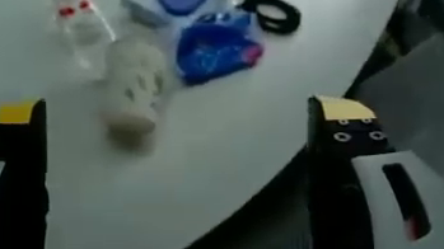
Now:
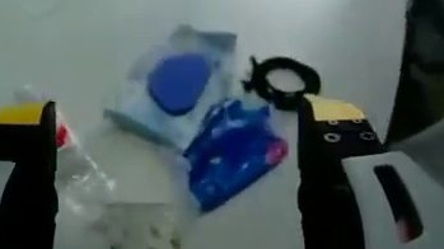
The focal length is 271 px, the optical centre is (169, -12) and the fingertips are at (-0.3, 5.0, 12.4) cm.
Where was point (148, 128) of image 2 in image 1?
[153, 13]
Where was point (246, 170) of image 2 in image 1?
[226, 61]
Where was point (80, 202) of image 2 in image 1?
[89, 59]
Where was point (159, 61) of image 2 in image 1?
out of view
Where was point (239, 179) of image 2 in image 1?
[220, 66]
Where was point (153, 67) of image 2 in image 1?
out of view
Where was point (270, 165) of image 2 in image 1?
[247, 63]
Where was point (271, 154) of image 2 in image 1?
[249, 53]
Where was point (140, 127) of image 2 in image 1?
[147, 15]
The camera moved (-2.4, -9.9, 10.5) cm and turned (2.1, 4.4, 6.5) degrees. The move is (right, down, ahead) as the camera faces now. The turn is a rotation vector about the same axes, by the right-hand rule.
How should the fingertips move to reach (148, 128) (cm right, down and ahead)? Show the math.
Match in image 1: (153, 13)
Lens distortion: too large to triangulate
Depth ≈ 26.7 cm
Right of the camera ≈ -2.3 cm
Down from the camera ≈ 15.3 cm
From the fingertips = (right, down, depth) − fingertips = (-2.3, 15.3, 26.7) − (-0.3, 5.0, 12.4) = (-2.0, 10.3, 14.3) cm
Between the fingers? no
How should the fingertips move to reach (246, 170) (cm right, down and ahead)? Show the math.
Match in image 1: (226, 61)
Lens distortion: too large to triangulate
Depth ≈ 23.6 cm
Right of the camera ≈ 8.3 cm
Down from the camera ≈ 19.8 cm
From the fingertips = (right, down, depth) − fingertips = (8.3, 19.8, 23.6) − (-0.3, 5.0, 12.4) = (8.6, 14.8, 11.2) cm
Between the fingers? no
